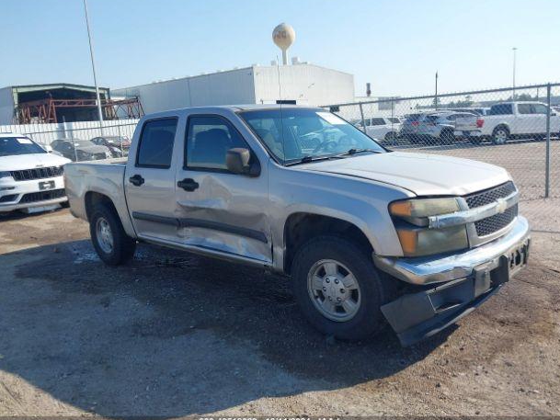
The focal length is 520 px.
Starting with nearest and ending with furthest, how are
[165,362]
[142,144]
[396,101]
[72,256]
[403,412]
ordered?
[403,412], [165,362], [142,144], [72,256], [396,101]

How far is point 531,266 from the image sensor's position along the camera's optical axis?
18.2 feet

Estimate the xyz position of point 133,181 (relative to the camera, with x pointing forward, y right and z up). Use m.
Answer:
(5.75, -1.63, 0.32)

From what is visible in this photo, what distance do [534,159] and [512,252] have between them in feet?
45.4

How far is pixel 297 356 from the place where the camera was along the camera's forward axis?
12.8ft

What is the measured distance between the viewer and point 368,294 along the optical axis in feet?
12.2

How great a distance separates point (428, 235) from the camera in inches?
139

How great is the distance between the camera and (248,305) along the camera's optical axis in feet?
16.3

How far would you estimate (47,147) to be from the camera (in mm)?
12954

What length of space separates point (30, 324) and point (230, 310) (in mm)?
1851

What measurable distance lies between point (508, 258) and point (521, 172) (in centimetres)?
1038

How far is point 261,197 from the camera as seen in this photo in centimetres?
435

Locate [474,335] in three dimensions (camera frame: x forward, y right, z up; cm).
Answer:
(407, 153, -99)

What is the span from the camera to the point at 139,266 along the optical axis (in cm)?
653

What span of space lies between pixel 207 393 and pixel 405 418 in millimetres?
1290

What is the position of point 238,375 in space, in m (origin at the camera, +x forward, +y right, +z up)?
(3.67, -0.29, -1.18)

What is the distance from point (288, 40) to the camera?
140ft

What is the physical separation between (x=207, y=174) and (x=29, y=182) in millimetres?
6947

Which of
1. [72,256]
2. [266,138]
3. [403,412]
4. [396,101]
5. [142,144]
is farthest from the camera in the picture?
[396,101]

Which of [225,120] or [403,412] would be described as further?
[225,120]

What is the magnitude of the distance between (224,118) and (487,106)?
2059 cm

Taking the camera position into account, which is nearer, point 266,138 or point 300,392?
point 300,392

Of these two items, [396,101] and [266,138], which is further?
[396,101]
